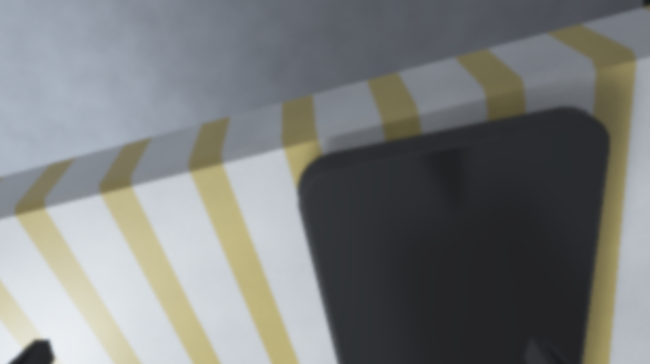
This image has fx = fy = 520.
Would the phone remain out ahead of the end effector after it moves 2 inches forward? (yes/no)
no
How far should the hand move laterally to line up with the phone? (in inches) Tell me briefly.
2 inches to the right, approximately.
